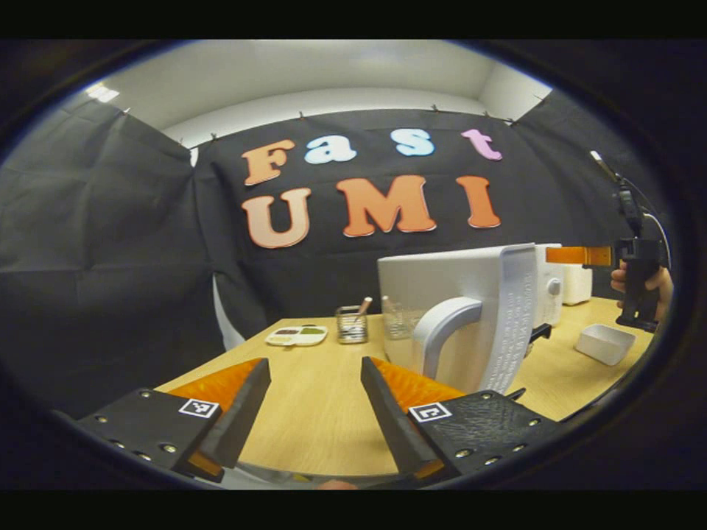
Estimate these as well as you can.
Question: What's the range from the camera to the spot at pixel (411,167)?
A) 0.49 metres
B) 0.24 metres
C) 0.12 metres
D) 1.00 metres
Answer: D)

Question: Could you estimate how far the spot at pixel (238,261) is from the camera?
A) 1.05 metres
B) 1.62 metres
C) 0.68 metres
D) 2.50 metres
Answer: A)

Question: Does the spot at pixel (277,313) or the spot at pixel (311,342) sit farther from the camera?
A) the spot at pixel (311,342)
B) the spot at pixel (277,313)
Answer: B)

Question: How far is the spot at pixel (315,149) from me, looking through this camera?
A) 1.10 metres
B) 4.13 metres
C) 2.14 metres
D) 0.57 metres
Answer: A)

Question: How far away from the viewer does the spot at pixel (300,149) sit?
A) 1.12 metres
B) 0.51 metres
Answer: A)

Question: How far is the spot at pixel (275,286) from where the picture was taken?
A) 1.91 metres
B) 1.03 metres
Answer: B)

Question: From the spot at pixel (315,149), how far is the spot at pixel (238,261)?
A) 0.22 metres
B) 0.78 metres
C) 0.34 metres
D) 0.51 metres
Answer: B)

